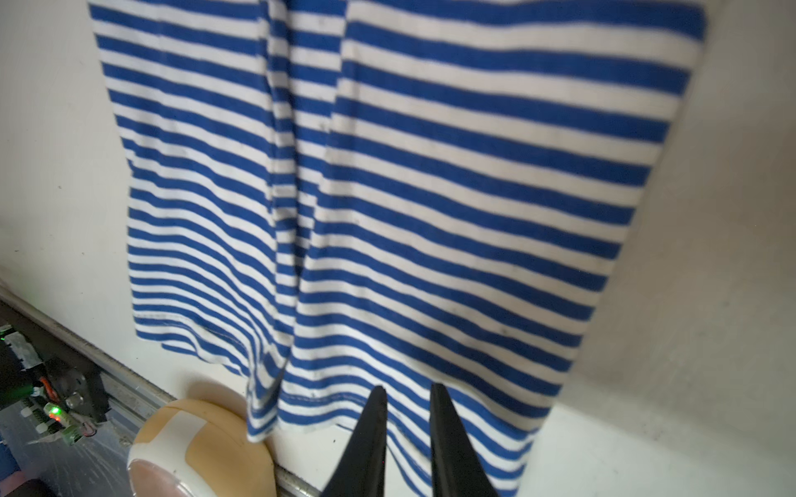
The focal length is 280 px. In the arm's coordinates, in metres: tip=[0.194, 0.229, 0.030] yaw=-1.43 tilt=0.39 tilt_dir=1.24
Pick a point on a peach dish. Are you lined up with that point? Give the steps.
Peach dish: at (202, 447)
Where the gripper would land: (419, 364)
Error right in the picture ≈ -0.124 m
Error up in the picture ≈ -0.075 m
Picture right, in the arm's axes = (cos(yaw), sin(yaw)) = (cos(-1.43), sin(-1.43)) = (0.140, -0.990)
Picture up, in the arm's axes = (-sin(yaw), cos(yaw)) = (0.990, 0.140)
Move = error right × picture right + error up × picture up = -0.124 × (0.140, -0.990) + (-0.075) × (0.990, 0.140) = (-0.092, 0.112) m
Target = tip + move = (0.194, 0.229) + (-0.092, 0.112) = (0.102, 0.341) m
Distance to move = √((-0.092)² + 0.112²) = 0.145 m
Lined up (within 0.02 m)? 0.145 ≥ 0.02, so no
